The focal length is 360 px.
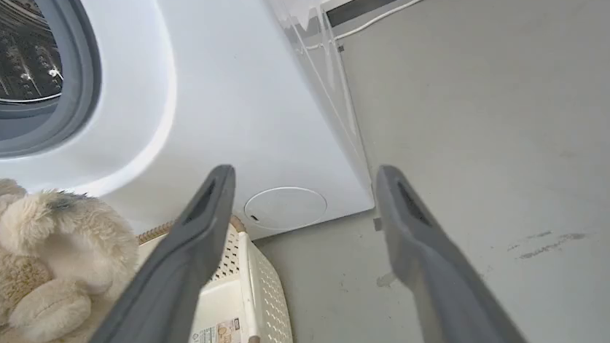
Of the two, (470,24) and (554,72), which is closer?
(554,72)

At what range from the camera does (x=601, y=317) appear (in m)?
0.376

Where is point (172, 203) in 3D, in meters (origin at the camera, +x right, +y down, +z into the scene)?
(-0.173, 0.041, 0.461)

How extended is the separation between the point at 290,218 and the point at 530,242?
306mm

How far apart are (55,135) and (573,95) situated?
0.685m

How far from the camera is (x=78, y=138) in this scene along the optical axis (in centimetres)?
38.7

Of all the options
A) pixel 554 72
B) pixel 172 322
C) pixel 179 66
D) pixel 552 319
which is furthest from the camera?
pixel 554 72

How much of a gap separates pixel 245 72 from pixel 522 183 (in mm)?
399

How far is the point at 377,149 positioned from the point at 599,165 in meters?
0.298

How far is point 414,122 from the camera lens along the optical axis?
612 millimetres

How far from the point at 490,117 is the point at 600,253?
0.775 ft

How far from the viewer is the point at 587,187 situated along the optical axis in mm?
450

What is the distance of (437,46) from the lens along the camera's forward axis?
68.4cm

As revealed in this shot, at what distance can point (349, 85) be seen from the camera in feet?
2.397

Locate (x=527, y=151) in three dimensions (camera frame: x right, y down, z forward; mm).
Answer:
(310, -28, 505)

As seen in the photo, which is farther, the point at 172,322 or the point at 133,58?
the point at 133,58

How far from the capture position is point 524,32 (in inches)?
24.26

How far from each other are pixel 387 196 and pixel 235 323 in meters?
0.491

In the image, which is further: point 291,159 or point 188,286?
point 291,159

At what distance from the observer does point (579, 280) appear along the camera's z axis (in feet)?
1.321

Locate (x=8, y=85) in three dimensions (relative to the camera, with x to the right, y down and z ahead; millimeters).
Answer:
(-410, -118, 467)

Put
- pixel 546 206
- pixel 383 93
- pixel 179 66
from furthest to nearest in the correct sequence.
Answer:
pixel 383 93 > pixel 546 206 > pixel 179 66

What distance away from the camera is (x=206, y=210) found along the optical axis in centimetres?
8.8
